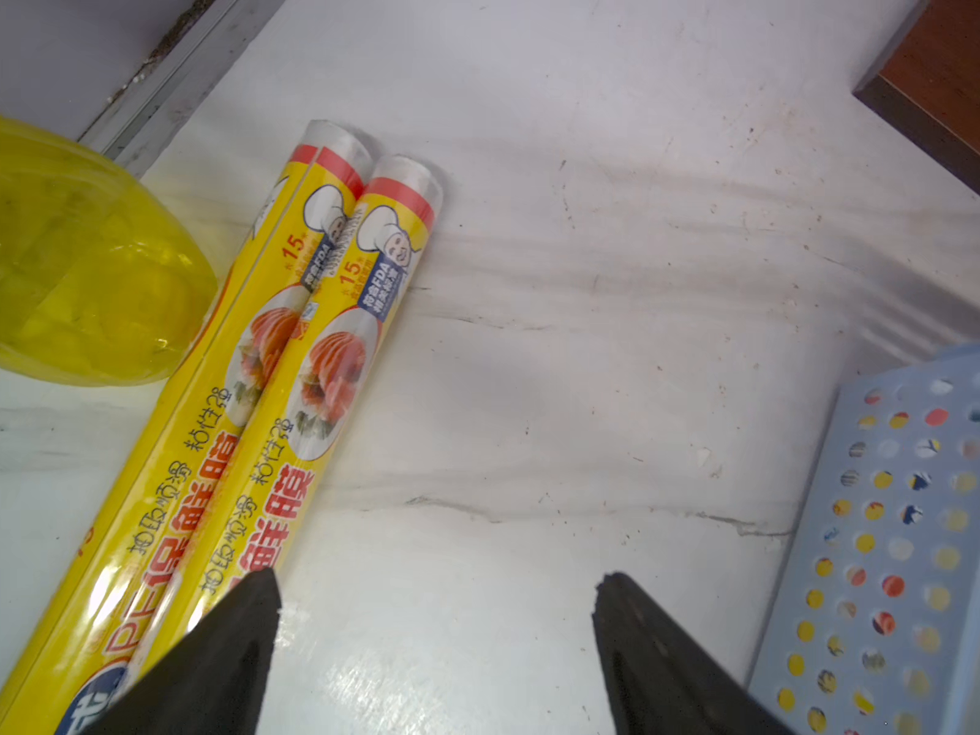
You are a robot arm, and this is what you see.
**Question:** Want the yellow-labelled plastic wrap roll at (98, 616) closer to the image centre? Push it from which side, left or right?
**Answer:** Left.

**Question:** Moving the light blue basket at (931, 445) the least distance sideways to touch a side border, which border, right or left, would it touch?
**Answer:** Right.

